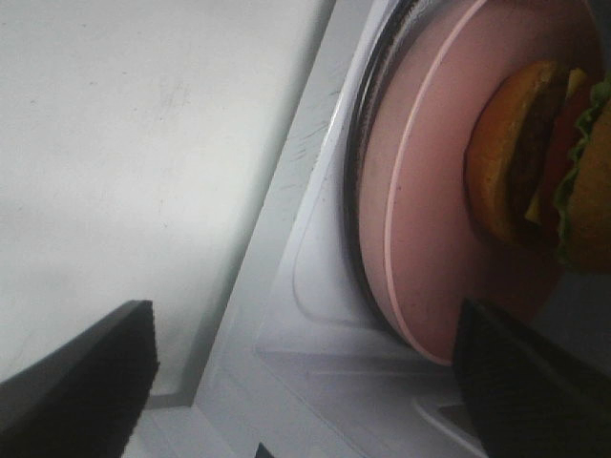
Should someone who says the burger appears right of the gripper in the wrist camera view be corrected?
no

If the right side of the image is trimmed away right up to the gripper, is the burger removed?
yes

